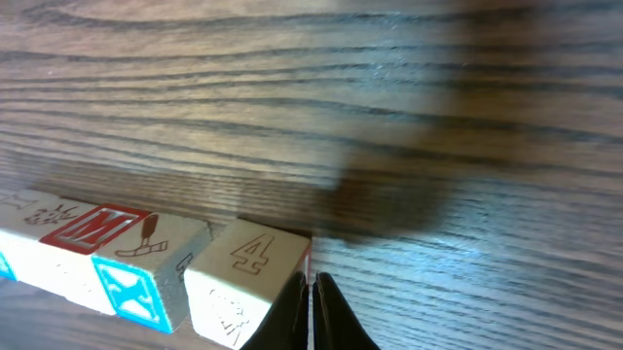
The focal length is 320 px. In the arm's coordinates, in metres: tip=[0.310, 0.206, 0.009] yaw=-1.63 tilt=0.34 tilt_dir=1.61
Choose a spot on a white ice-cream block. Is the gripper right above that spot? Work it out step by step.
White ice-cream block: pixel (237, 275)
Spot straight below the gripper: (325, 251)
Error right in the image ≈ -0.019 m
Error up in the image ≈ 0.004 m
Image right, in the arm's axes = (cos(yaw), sin(yaw)) = (cos(-1.63), sin(-1.63)) = (-0.059, -0.998)
Image up, in the arm's axes = (-sin(yaw), cos(yaw)) = (0.998, -0.059)
Move = error right × image right + error up × image up = -0.019 × (-0.059, -0.998) + 0.004 × (0.998, -0.059) = (0.005, 0.019) m
Target = tip + move = (0.310, 0.206) + (0.005, 0.019) = (0.315, 0.225) m
Length of the move = √(0.005² + 0.019²) = 0.01965 m
Lined up (within 0.02 m)? 0.01965 < 0.02, so yes
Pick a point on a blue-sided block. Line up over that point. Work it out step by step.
Blue-sided block: pixel (128, 283)
Spot straight below the gripper: (325, 251)
Error right in the image ≈ -0.062 m
Error up in the image ≈ -0.010 m
Image right, in the arm's axes = (cos(yaw), sin(yaw)) = (cos(-1.63), sin(-1.63)) = (-0.059, -0.998)
Image up, in the arm's axes = (-sin(yaw), cos(yaw)) = (0.998, -0.059)
Move = error right × image right + error up × image up = -0.062 × (-0.059, -0.998) + (-0.010) × (0.998, -0.059) = (-0.006, 0.062) m
Target = tip + move = (0.310, 0.206) + (-0.006, 0.062) = (0.304, 0.268) m
Length of the move = √((-0.006)² + 0.062²) = 0.062 m
Lined up before the move (within 0.02 m)? 0.062 ≥ 0.02, so no
